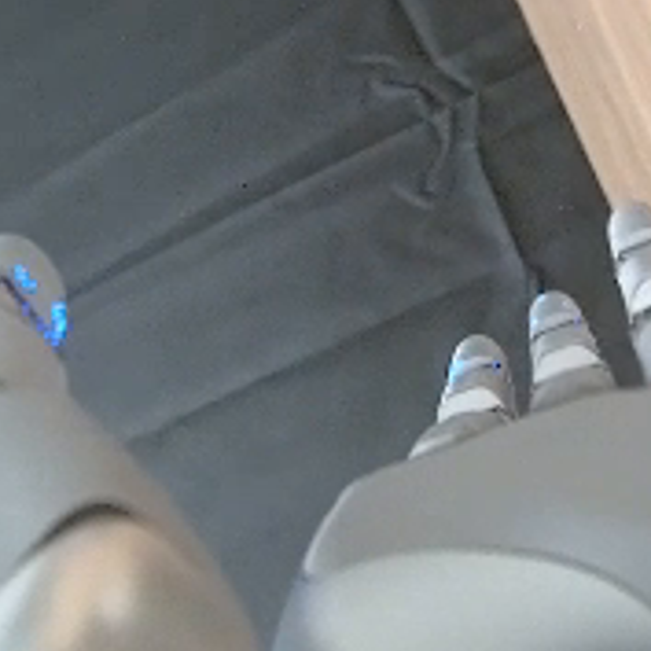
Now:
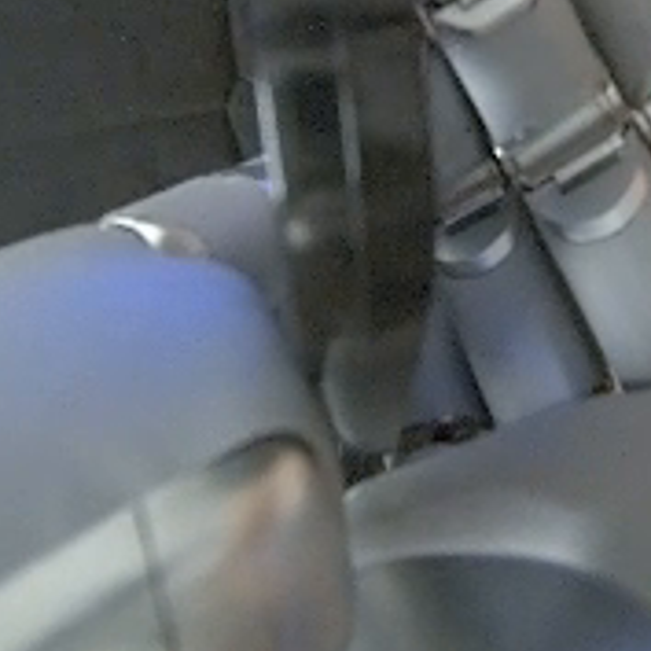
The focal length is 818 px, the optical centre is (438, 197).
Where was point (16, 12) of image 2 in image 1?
out of view
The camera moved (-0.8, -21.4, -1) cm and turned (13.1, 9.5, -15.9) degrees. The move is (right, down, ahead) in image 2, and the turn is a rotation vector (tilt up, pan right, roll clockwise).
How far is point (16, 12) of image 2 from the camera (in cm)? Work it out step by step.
Match in image 1: out of view, so can't triangulate
Estimated depth ≈ 73.0 cm
